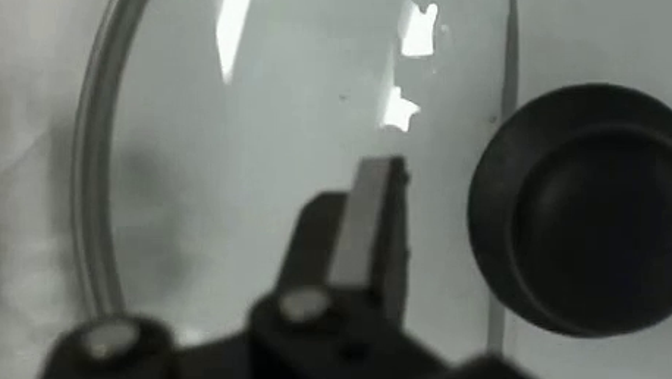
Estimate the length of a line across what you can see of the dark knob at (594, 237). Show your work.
Actual size: about 5.8 cm
Edges: (594, 84), (594, 335)
Size in the image = 335 - 84 = 251 px
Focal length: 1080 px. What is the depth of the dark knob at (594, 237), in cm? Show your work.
Distance = focal length * actual size / size in the image = 1080 * 5.8 / 251 = 25.0 cm
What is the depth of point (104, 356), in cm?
10.3
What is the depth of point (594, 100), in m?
0.25
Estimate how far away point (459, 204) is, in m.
0.28
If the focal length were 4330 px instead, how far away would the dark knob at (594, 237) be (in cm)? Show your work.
Distance = focal length * actual size / size in the image = 4330 * 5.8 / 251 = 100.1 cm
